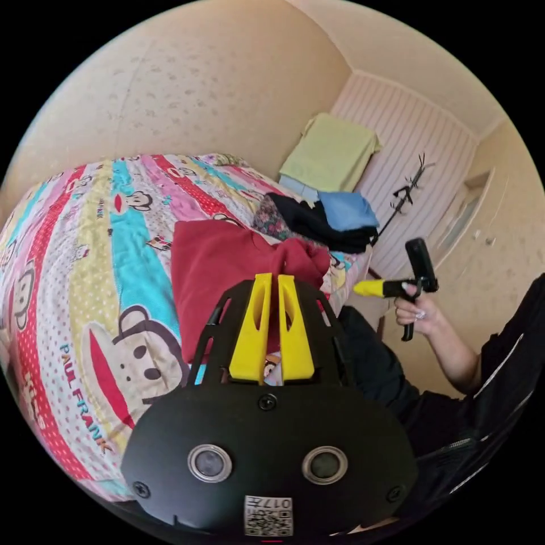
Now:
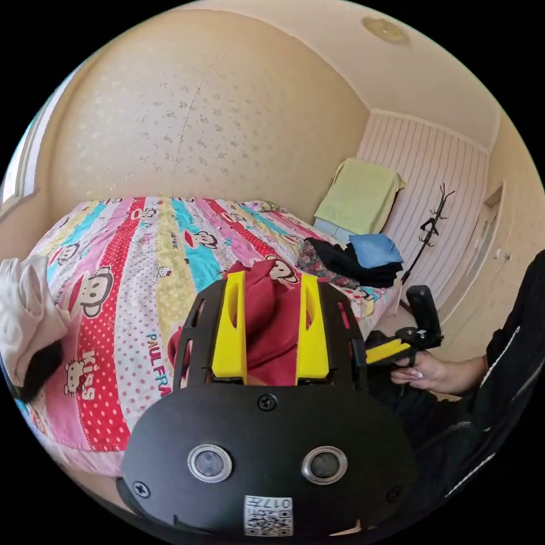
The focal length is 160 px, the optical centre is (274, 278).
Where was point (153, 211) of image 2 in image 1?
[89, 178]
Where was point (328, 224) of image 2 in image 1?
[295, 182]
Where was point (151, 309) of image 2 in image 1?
[63, 309]
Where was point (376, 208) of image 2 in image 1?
[348, 167]
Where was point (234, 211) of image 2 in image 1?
[184, 165]
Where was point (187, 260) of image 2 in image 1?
[110, 231]
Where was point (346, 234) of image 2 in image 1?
[314, 192]
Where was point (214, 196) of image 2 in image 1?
[163, 151]
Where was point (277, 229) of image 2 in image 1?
[233, 183]
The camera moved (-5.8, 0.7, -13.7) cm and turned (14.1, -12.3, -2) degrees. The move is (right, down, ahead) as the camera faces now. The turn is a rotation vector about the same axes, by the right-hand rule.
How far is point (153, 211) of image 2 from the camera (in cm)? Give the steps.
In image 1: (89, 178)
Lens distortion: too large to triangulate
Depth by eye ≈ 83.2 cm
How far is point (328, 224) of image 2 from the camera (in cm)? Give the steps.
In image 1: (295, 182)
Lens distortion: too large to triangulate
Depth by eye ≈ 233.3 cm
